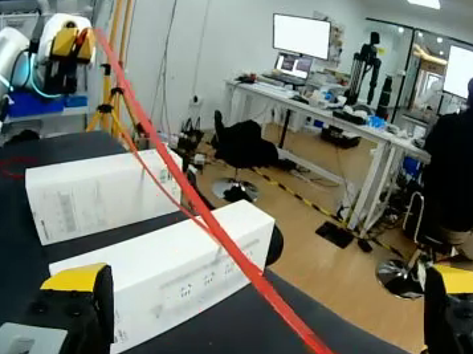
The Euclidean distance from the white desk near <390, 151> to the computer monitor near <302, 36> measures 133.9 cm.
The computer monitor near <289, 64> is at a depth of 257.0 cm.
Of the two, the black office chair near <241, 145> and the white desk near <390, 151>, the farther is the black office chair.
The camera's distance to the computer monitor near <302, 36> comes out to 237.4 cm.
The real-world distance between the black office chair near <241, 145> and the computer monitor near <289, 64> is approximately 107.4 cm.
